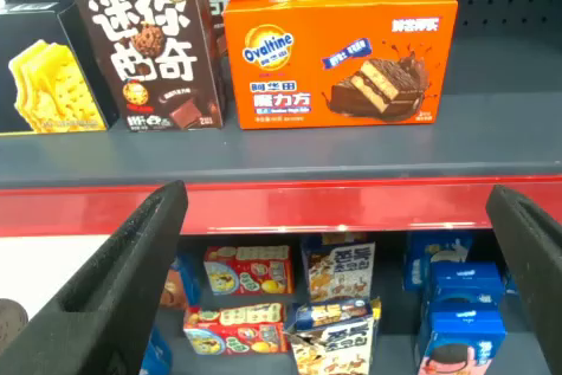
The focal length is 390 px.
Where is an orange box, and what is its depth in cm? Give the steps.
Position in the image: (338, 59)
Endpoints: (231, 64), (445, 64)
Size in the image = 445 - 231 = 214 px
Physical size: about 17.3 cm
Depth = focal length * physical size / size in the image = 390 * 17.3 / 214 = 31.5 cm
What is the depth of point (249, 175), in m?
0.311
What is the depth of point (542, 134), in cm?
34.1
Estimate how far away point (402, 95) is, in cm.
33.3
